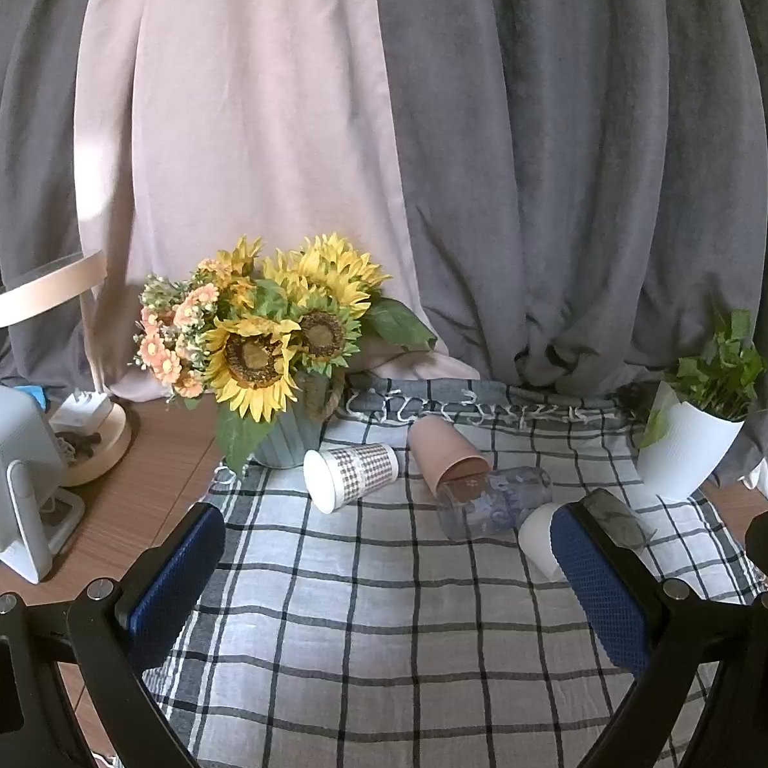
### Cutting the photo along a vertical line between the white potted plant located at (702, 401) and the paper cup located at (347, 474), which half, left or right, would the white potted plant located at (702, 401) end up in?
right

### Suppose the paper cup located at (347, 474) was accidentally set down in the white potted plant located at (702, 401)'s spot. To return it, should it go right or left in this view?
left

